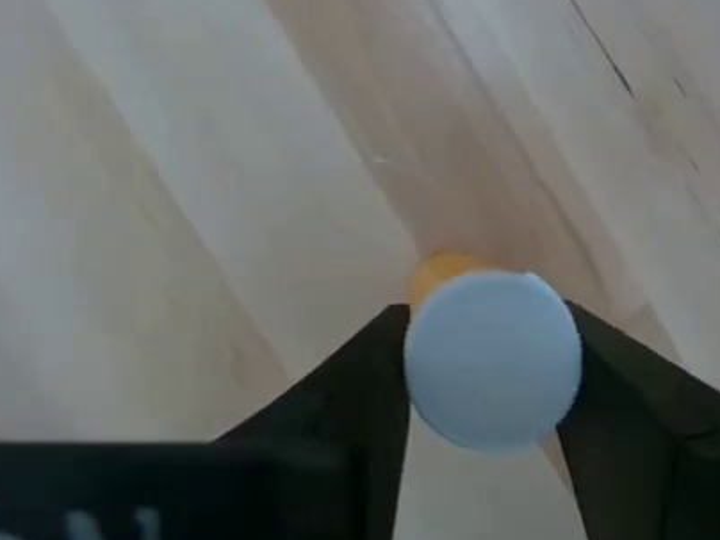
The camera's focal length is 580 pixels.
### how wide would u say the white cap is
It's about 0.024 meters across.

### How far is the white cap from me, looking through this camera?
It's about 0.079 meters away.

